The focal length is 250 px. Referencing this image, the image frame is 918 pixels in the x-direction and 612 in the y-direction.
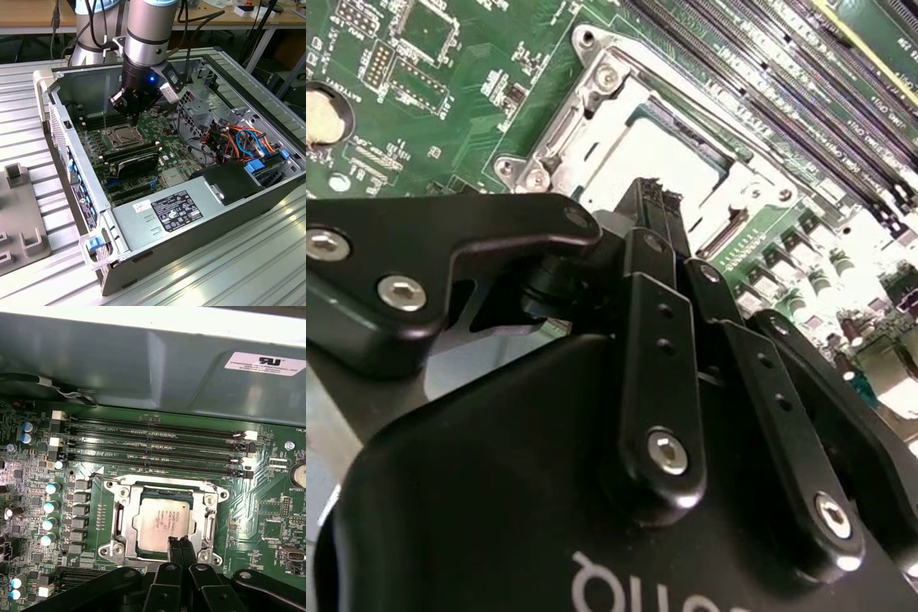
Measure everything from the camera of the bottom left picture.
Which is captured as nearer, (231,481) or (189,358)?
(189,358)

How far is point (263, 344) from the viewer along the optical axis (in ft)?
0.202

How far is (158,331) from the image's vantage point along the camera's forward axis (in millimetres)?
62

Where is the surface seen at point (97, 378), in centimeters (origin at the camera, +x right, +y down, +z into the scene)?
(-3.4, -5.0, 15.8)

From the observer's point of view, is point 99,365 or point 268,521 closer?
point 99,365

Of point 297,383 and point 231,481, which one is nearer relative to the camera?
point 297,383

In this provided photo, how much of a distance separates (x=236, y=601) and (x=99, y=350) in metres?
0.116

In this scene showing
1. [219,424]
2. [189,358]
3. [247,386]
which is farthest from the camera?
[219,424]

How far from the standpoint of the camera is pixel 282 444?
209mm

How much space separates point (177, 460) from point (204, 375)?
99mm

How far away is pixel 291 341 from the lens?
6.0 cm

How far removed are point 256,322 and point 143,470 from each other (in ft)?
0.525

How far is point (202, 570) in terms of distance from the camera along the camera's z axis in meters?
0.116

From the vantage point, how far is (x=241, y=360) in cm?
9.8

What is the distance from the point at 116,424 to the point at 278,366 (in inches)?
5.41

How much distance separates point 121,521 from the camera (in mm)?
206

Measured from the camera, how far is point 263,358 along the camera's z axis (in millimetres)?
93

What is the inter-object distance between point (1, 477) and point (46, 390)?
83 mm

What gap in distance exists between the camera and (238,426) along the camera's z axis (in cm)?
20.8

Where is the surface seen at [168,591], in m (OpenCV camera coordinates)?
(0.006, 0.049, 0.091)

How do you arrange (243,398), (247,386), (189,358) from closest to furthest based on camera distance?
(189,358)
(247,386)
(243,398)

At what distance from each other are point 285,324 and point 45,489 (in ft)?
0.638

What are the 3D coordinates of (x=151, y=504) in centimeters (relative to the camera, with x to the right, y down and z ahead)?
(-0.1, 3.7, 20.3)
